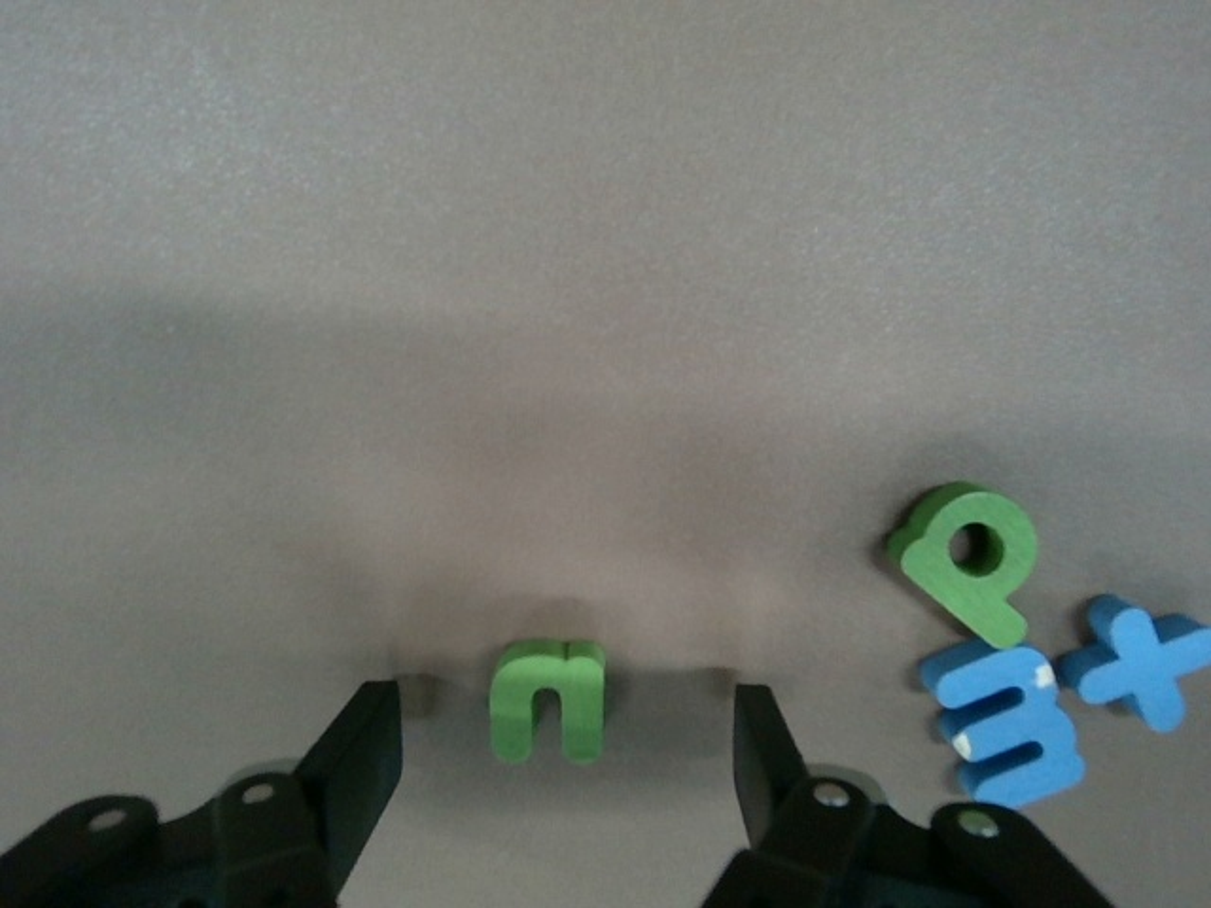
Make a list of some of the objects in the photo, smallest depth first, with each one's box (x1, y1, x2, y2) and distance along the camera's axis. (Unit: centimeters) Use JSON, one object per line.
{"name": "green letter n", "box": [490, 639, 606, 762], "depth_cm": 14.7}
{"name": "blue plus sign", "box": [1058, 596, 1211, 732], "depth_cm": 15.0}

